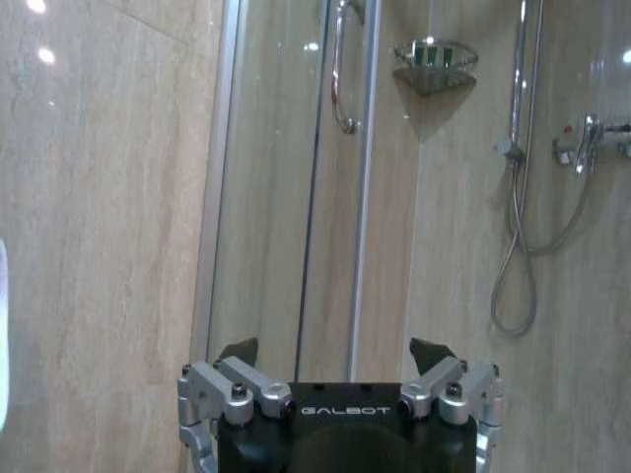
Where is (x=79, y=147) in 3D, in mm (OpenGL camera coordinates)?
(-486, 141, -649)

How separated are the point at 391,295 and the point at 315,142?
92.1 centimetres

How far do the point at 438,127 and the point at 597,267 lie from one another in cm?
65.4

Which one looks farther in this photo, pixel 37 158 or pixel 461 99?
pixel 461 99

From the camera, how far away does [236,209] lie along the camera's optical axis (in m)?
0.777

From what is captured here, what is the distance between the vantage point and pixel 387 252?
1296mm

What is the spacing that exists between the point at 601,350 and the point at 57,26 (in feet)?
4.569

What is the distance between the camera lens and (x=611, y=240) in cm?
86.3

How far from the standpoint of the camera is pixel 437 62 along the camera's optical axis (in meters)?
1.222

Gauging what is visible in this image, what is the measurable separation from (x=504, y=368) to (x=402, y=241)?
1.700 feet

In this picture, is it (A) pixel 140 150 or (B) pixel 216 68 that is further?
(B) pixel 216 68

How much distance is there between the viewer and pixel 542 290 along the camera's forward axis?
0.979 m

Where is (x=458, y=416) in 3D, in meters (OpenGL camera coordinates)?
(0.060, -0.056, -0.137)

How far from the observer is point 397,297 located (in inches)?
52.91

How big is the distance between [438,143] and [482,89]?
211 millimetres

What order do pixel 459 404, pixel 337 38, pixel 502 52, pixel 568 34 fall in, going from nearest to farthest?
1. pixel 459 404
2. pixel 337 38
3. pixel 568 34
4. pixel 502 52

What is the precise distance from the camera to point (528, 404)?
38.74 inches

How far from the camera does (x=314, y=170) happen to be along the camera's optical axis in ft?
1.622

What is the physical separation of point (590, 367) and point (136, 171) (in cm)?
122.0

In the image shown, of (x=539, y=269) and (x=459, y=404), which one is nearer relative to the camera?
(x=459, y=404)

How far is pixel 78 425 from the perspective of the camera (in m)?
0.676

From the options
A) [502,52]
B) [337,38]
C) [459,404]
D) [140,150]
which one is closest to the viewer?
[459,404]

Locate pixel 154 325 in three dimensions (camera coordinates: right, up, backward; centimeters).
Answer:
(-39.0, -15.2, -76.0)
